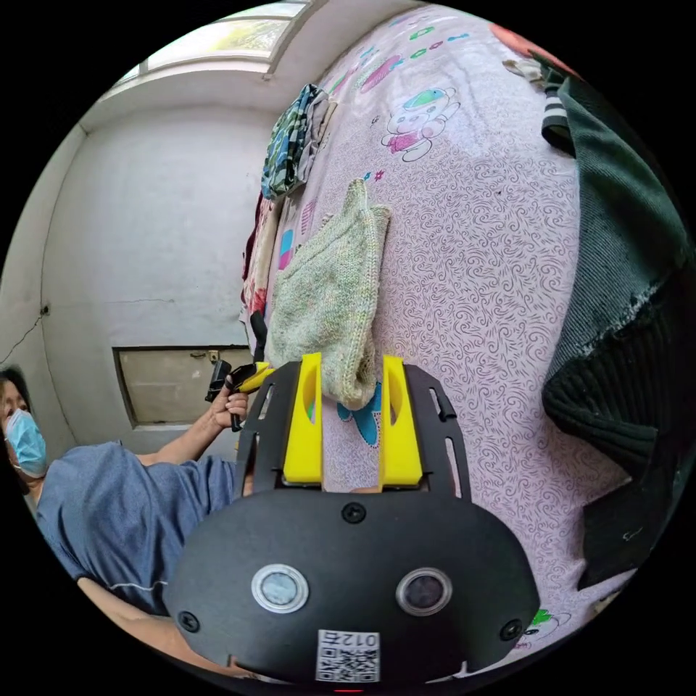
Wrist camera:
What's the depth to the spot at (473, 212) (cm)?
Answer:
13.0 cm
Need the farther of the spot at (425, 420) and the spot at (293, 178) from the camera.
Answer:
the spot at (293, 178)
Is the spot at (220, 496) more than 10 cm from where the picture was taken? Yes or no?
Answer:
yes
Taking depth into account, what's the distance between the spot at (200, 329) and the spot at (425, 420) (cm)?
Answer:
247.5 cm
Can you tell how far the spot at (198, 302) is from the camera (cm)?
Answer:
177.3 cm
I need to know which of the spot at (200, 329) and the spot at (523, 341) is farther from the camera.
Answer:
the spot at (200, 329)
